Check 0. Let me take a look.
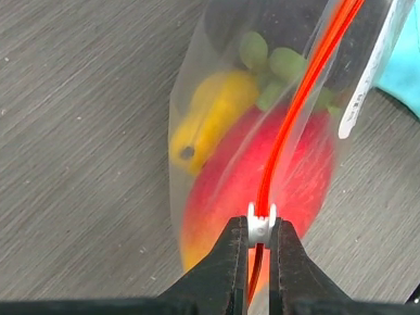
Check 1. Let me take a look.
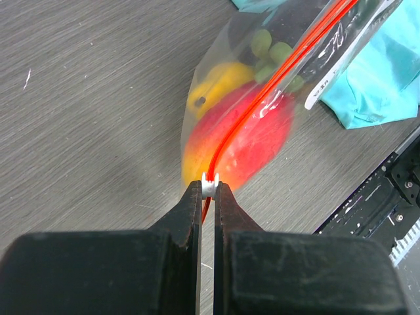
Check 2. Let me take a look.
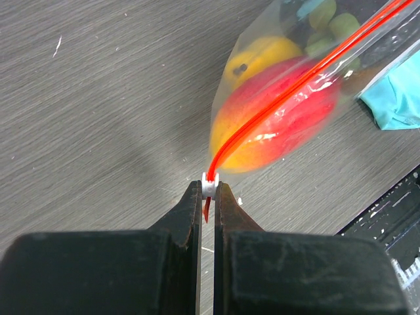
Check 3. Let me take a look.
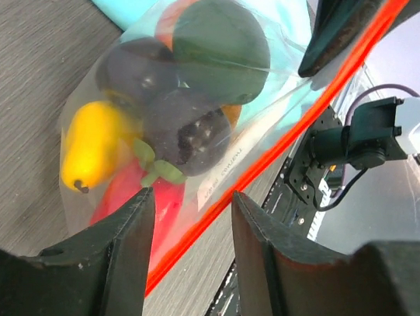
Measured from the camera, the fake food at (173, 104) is 8.1 inches away.
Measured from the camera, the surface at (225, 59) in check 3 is 8.2 inches away.
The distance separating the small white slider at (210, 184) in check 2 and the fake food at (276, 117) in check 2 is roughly 2.1 inches.
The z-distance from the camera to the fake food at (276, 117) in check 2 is 5.8 inches.
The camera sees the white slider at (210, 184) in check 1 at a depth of 5.5 inches.
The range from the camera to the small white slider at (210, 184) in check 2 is 5.3 inches.
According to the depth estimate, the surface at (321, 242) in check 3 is 20.8 inches from the camera.
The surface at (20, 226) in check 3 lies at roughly 10.2 inches from the camera.
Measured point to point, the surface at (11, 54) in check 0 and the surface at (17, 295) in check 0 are 7.2 inches apart.
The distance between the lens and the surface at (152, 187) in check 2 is 11.6 inches.
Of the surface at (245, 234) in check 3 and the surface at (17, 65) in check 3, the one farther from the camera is the surface at (17, 65) in check 3.
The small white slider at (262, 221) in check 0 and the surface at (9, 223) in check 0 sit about 9.8 inches from each other.
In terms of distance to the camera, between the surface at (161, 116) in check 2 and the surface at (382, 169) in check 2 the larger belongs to the surface at (382, 169) in check 2.
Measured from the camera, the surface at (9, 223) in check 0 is 12.8 inches away.
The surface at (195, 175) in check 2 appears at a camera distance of 12.1 inches.
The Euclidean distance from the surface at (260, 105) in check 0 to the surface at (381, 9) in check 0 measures 2.3 inches.
